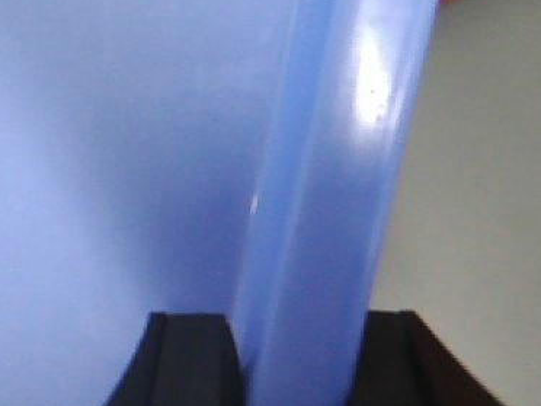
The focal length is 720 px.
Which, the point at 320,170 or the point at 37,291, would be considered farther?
the point at 37,291

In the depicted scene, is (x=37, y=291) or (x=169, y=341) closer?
(x=169, y=341)

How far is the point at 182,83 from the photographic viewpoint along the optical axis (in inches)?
5.40

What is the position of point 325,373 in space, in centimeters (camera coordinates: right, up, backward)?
(0.7, -2.3, -9.8)

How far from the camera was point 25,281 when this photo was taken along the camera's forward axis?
0.147 m

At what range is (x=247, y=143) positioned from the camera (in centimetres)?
13.7

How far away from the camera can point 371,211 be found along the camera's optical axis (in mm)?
105

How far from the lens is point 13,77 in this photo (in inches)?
5.41

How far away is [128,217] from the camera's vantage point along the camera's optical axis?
14.4cm

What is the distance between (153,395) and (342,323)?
27 mm

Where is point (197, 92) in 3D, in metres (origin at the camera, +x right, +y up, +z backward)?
(-0.014, 0.021, -0.137)

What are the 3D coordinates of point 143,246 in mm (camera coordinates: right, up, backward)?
(-26, -9, -145)

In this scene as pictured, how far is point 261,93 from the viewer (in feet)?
0.442

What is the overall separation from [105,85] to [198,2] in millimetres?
24

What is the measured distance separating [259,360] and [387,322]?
20 mm

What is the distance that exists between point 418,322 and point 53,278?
0.077 m

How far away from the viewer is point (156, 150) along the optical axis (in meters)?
0.141

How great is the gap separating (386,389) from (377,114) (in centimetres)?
3.8

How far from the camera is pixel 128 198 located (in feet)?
0.470
